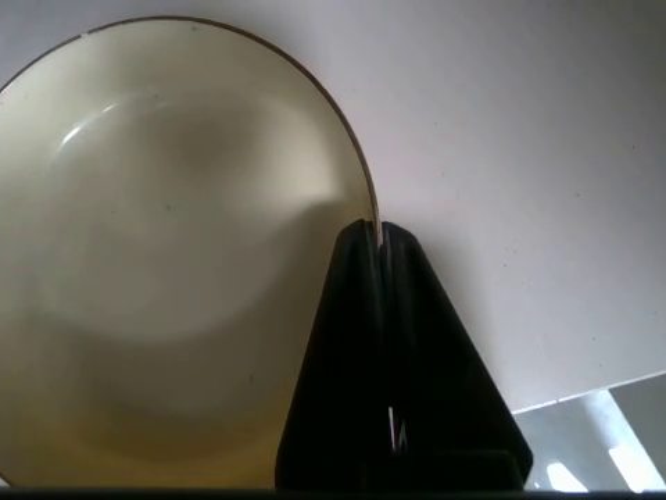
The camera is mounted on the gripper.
> what's the real distance point 81,67 to point 217,303
Use inches.
The segment joining point 81,67 and point 217,303 has a length of 3.8 inches.
> How far back from the lens is point 217,303? Use inches.
Point 217,303 lies at roughly 6.7 inches from the camera.
> I'd like the distance from the camera to point 300,218. Use inches.
Measured from the camera, point 300,218 is 6.4 inches away.
> how about point 611,352, is it farther than 4 inches from the camera
Reply YES or NO.
YES
